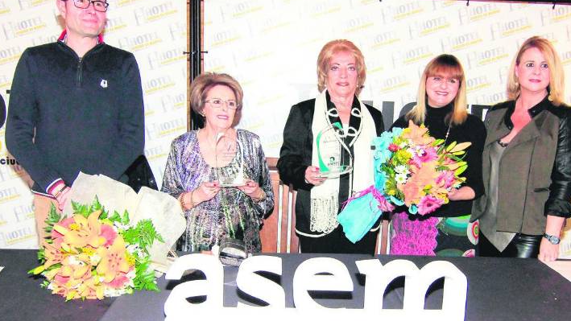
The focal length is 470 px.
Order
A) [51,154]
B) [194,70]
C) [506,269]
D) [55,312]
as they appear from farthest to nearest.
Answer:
1. [194,70]
2. [51,154]
3. [506,269]
4. [55,312]

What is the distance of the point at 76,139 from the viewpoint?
7.61 ft

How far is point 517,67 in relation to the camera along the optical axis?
8.43 feet

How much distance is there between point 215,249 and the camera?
183 centimetres

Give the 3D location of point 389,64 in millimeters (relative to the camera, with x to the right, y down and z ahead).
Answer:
(770, -711, 3493)

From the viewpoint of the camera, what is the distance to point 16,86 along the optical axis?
90.3 inches

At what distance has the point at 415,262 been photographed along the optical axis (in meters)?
1.90

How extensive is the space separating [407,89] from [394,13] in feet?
1.86

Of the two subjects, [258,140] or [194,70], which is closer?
[258,140]

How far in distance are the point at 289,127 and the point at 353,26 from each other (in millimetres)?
1266

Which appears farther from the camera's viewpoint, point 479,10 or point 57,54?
point 479,10

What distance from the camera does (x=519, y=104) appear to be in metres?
2.57

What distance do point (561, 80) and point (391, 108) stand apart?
1256mm

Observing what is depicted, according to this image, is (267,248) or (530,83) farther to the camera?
(267,248)

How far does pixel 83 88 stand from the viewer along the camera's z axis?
233cm

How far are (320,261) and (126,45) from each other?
251 centimetres

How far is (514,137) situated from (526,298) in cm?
110

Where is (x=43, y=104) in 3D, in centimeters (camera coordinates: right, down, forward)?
(-117, -27, 230)

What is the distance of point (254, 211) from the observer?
251 centimetres

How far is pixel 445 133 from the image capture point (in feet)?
8.18

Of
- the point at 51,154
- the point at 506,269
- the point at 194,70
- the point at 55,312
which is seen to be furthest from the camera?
the point at 194,70

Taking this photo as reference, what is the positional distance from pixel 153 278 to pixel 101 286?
0.16m

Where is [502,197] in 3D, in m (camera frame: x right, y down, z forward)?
(1.15, 0.20, 2.48)
